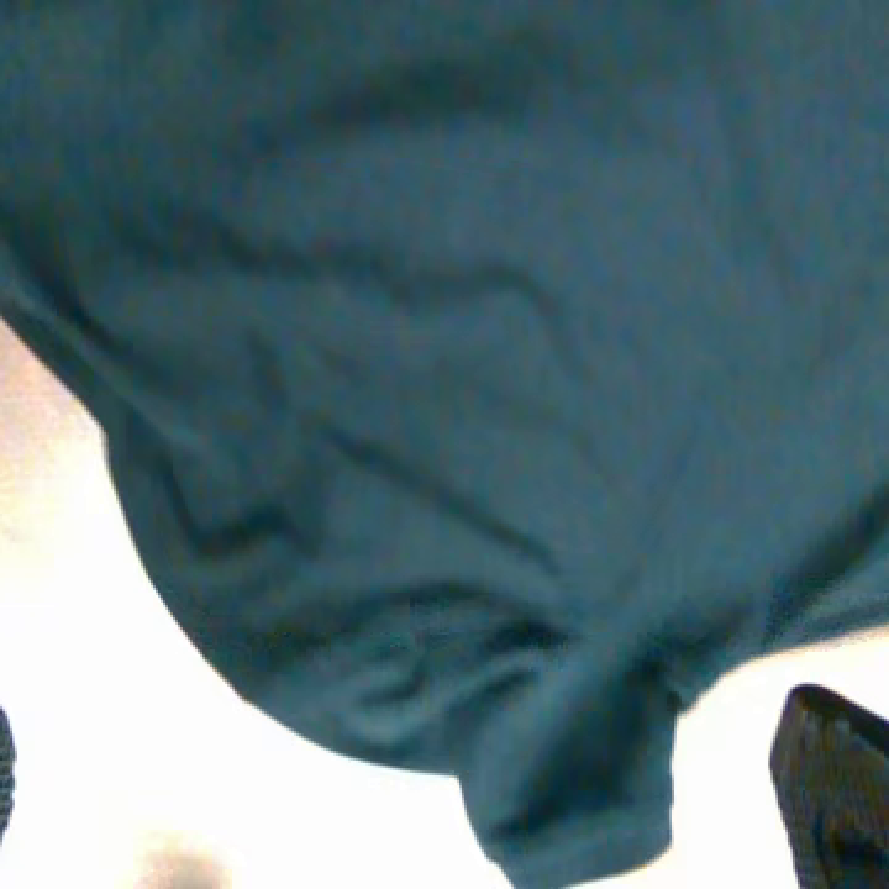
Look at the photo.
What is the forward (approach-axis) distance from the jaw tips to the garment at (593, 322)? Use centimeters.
20.4 centimeters
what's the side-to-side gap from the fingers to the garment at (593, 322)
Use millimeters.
Right 77 millimeters
